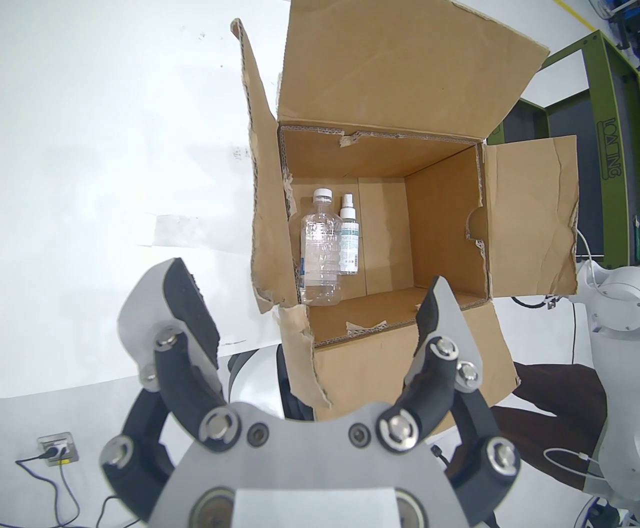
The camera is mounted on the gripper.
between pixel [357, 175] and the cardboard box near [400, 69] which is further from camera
Pixel [357, 175].

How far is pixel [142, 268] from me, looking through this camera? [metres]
Close to 0.332 m.

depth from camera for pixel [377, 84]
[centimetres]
It's about 22.9 cm away.

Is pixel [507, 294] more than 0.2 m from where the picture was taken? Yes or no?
Yes.

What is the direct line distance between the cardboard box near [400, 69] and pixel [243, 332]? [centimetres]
Roughly 39.1 cm.

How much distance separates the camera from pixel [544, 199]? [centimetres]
The camera is 32.4 cm from pixel [544, 199].

